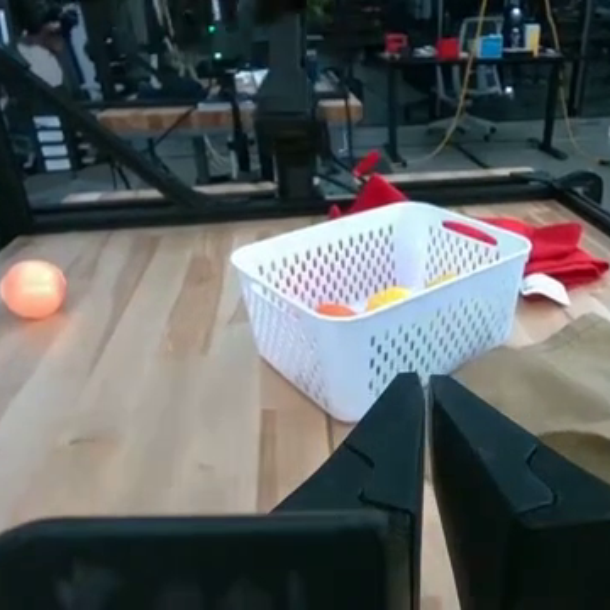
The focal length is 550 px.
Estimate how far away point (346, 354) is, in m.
0.331
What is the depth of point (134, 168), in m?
0.696
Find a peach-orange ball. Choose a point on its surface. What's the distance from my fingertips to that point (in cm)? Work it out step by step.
Where the fingertips would meet: pixel (439, 397), depth ≈ 10.9 cm
Peach-orange ball: pixel (33, 282), depth ≈ 48.7 cm
Forward = object depth − fingertip depth = 48.7 − 10.9 = 37.8 cm
Right of the fingertips ≈ -32.5 cm
Down from the fingertips ≈ -3.7 cm
Distance = √(forward² + right² + down²) = √(37.8² + (-32.5)² + (-3.7)²) = 50.0 cm
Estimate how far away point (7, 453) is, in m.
0.345
